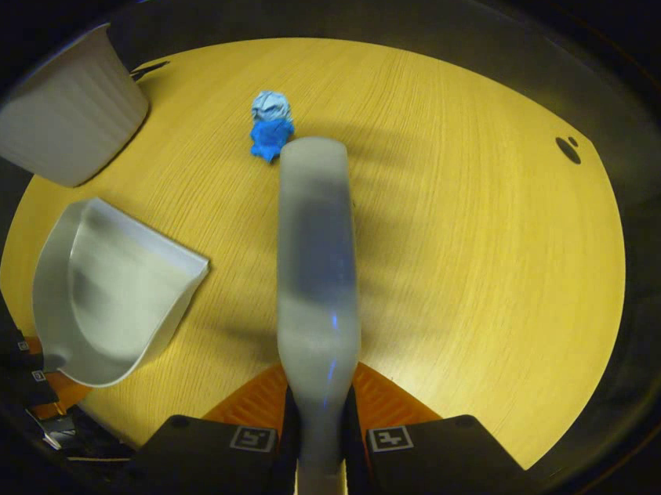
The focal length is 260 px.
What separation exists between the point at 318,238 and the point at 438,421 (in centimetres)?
9.7

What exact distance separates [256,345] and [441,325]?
0.14 meters

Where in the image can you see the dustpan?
(111,303)

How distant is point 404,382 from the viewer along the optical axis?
15.2 cm

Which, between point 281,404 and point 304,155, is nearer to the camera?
point 281,404

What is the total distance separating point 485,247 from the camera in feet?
0.58

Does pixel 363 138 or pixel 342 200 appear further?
pixel 363 138

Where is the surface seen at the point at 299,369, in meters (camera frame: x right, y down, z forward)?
(-0.012, 0.056, 0.091)

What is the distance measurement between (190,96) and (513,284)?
16.30 inches

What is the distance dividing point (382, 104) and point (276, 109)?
0.11 metres

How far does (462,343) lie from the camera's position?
15.9 centimetres

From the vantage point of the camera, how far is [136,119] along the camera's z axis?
0.20 metres

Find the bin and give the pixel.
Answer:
(64,123)

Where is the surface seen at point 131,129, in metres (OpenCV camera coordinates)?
(-0.238, -0.174, 0.201)

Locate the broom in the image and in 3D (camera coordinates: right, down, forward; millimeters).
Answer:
(317, 260), at (-5, 6, 103)

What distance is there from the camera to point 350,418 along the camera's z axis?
0.254 ft

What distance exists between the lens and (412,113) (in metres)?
0.21

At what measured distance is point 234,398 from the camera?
0.285 ft

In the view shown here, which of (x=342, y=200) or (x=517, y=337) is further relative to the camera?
(x=517, y=337)

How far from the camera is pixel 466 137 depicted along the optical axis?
0.21 metres

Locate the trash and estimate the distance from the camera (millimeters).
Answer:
(269, 127), 179 millimeters
